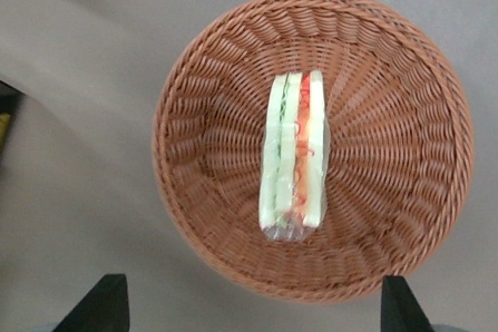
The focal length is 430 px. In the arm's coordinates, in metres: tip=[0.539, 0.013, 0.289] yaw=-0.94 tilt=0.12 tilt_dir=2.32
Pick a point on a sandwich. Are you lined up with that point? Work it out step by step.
Sandwich: at (295, 154)
Going straight down, the gripper lands at: (300, 166)
Error right in the picture ≈ -0.005 m
Error up in the picture ≈ 0.009 m
Picture right, in the arm's axes = (cos(yaw), sin(yaw)) = (cos(-0.94), sin(-0.94)) = (0.590, -0.808)
Picture up, in the arm's axes = (-sin(yaw), cos(yaw)) = (0.808, 0.590)
Move = error right · picture right + error up · picture up = -0.005 · (0.590, -0.808) + 0.009 · (0.808, 0.590) = (0.004, 0.009) m
Target = tip + move = (0.539, 0.013) + (0.004, 0.009) = (0.543, 0.022) m
Length of the move = √(0.004² + 0.009²) = 0.010 m
Lined up (within 0.02 m)? 0.010 < 0.02, so yes
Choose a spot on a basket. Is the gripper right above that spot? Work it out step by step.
Basket: at (410, 149)
Going straight down, the gripper lands at: (300, 166)
Error right in the picture ≈ 0.101 m
Error up in the picture ≈ -0.003 m
Picture right, in the arm's axes = (cos(yaw), sin(yaw)) = (cos(-0.94), sin(-0.94)) = (0.590, -0.808)
Picture up, in the arm's axes = (-sin(yaw), cos(yaw)) = (0.808, 0.590)
Move = error right · picture right + error up · picture up = 0.101 · (0.590, -0.808) + (-0.003) · (0.808, 0.590) = (0.057, -0.083) m
Target = tip + move = (0.539, 0.013) + (0.057, -0.083) = (0.596, -0.070) m
Length of the move = √(0.057² + (-0.083)²) = 0.101 m
Lined up (within 0.02 m)? 0.101 ≥ 0.02, so no
